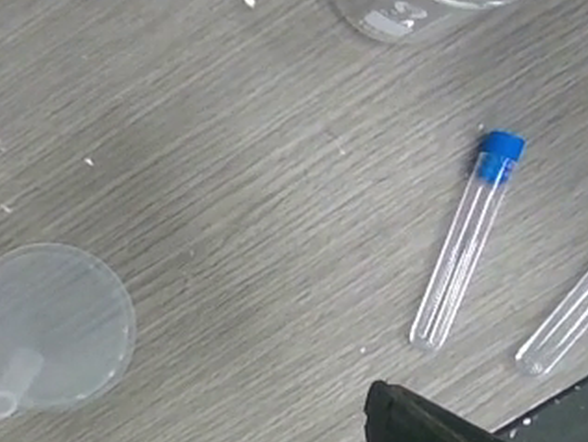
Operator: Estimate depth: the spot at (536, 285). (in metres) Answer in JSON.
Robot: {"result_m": 0.296}
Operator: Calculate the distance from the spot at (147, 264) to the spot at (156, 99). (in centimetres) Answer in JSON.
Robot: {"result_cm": 5.9}
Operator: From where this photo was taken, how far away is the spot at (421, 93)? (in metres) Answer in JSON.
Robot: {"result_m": 0.282}
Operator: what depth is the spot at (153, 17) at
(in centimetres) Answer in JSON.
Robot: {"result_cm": 26.1}
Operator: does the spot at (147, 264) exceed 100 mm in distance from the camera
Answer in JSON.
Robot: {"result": true}
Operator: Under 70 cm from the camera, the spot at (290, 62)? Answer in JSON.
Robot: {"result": true}
